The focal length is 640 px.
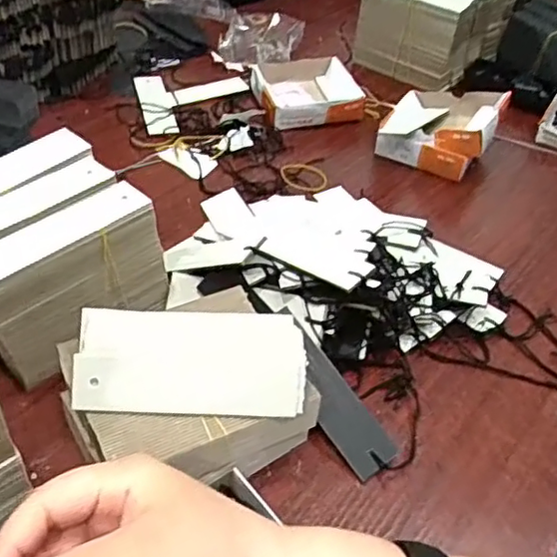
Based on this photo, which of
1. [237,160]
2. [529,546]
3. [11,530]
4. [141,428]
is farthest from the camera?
[237,160]

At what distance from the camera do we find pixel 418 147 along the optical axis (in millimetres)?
694

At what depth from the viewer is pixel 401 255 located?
567mm

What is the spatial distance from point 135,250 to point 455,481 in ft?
0.899

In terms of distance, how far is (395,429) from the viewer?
0.455 meters

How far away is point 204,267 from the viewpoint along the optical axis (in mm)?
490

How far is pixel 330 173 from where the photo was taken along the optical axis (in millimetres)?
694

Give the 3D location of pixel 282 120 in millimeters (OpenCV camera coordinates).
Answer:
(5, -179, 730)

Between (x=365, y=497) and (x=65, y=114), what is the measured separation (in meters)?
0.543

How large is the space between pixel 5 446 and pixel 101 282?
0.174 m

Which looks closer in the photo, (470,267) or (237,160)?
(470,267)

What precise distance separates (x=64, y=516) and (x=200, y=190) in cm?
42.5

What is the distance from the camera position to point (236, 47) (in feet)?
2.798

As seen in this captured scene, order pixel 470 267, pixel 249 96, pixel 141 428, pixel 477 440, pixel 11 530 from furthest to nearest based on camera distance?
pixel 249 96 → pixel 470 267 → pixel 477 440 → pixel 141 428 → pixel 11 530

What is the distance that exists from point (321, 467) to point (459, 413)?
0.372ft

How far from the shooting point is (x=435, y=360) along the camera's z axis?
0.502m

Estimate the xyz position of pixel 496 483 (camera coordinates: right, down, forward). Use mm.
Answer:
(148, 139, 432)

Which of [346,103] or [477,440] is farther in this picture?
[346,103]

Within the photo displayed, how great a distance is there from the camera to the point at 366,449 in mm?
428

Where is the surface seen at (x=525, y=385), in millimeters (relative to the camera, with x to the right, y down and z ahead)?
(188, 82, 486)

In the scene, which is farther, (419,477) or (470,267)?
(470,267)

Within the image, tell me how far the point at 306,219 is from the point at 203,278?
12.9cm

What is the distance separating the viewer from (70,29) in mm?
719
